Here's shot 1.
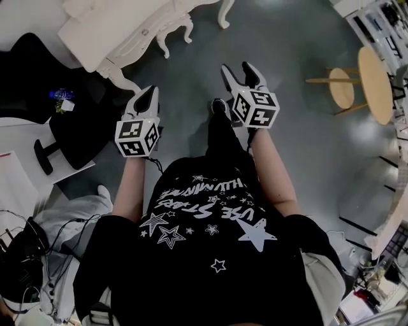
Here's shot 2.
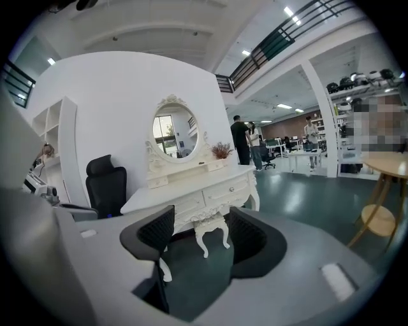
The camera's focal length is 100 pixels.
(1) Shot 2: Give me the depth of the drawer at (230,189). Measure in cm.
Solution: 64.9
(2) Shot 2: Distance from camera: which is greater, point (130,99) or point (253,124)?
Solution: point (253,124)
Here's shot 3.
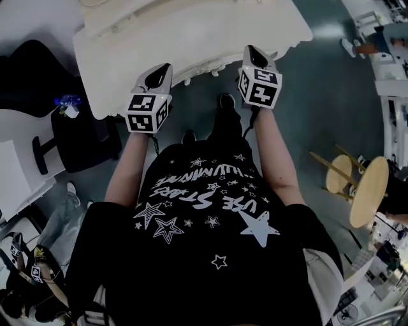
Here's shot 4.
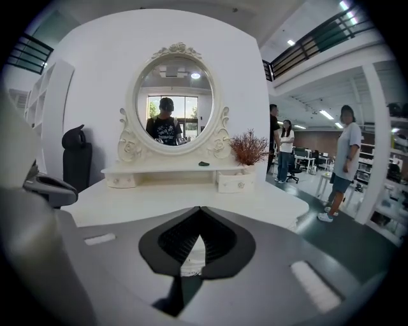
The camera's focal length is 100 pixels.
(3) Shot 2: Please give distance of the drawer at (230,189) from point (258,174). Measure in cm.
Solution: 245.4
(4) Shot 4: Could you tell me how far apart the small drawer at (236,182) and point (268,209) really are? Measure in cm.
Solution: 15.5
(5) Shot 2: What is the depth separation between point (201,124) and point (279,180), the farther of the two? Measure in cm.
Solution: 87.5
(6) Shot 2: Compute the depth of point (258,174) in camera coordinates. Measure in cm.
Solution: 262.3
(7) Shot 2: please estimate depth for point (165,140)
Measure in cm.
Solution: 90.1
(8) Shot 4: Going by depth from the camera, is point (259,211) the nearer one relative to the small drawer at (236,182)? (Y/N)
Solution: Y
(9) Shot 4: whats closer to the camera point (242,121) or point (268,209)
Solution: point (268,209)
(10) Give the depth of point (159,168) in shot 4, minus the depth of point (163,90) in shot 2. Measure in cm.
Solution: -45.0
